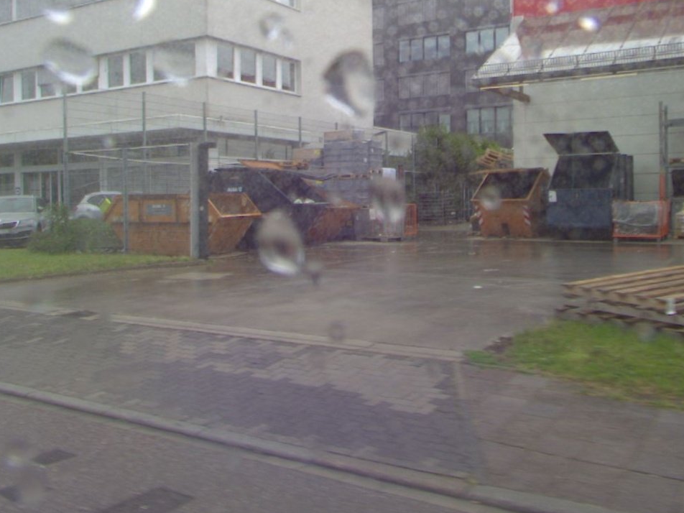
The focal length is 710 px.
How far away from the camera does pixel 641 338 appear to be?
6.63 metres

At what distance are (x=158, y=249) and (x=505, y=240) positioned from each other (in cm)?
1044

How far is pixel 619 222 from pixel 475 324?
1321 centimetres

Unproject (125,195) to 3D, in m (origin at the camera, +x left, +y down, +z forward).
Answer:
(5.01, -1.35, 16.28)

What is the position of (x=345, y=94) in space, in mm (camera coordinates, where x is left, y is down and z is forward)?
(-166, -7689, 34346)

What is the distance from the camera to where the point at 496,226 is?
21911 millimetres

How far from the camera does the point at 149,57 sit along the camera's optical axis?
28.0 m

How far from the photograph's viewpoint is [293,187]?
65.4 feet

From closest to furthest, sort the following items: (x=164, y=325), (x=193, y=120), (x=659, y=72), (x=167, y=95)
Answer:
(x=164, y=325) → (x=659, y=72) → (x=193, y=120) → (x=167, y=95)

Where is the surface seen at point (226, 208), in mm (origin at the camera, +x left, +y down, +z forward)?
(2977, -1197, 18117)

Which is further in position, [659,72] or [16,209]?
[16,209]

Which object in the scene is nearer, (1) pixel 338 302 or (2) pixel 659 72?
(1) pixel 338 302

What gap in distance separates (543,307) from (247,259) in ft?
27.8

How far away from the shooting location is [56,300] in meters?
10.7

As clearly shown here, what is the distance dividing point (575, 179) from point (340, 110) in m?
15.2

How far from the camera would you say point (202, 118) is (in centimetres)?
2546

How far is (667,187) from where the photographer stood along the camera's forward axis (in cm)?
2272

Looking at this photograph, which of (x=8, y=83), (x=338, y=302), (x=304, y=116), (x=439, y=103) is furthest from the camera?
(x=439, y=103)

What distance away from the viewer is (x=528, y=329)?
7043 millimetres

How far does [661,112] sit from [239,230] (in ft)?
44.6

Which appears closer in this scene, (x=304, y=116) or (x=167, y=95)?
(x=167, y=95)

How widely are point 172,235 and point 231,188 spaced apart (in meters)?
2.66

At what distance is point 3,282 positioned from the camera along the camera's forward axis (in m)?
12.7
